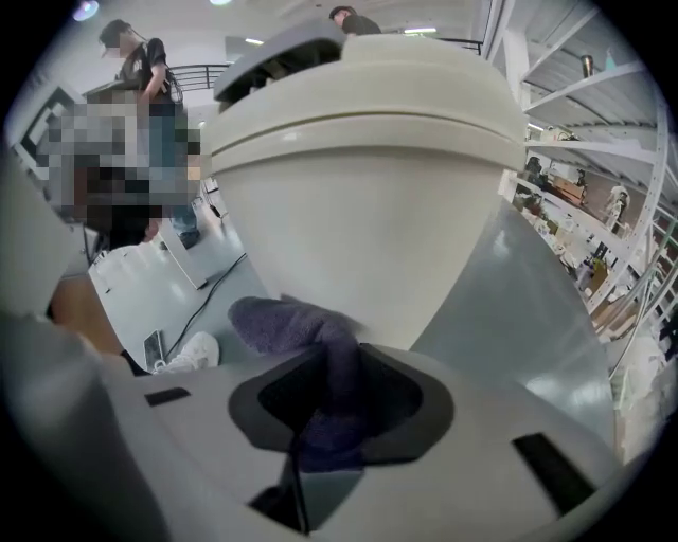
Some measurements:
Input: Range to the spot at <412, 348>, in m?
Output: The spot at <412, 348> sits about 0.343 m away.
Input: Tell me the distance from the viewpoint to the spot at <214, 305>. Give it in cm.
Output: 46.1 cm from the camera.
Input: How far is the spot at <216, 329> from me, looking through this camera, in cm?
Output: Around 39.1 cm.
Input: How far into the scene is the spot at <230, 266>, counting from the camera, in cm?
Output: About 63.4 cm.
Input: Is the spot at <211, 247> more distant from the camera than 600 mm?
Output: Yes
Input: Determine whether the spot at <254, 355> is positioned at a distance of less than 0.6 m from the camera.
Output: Yes
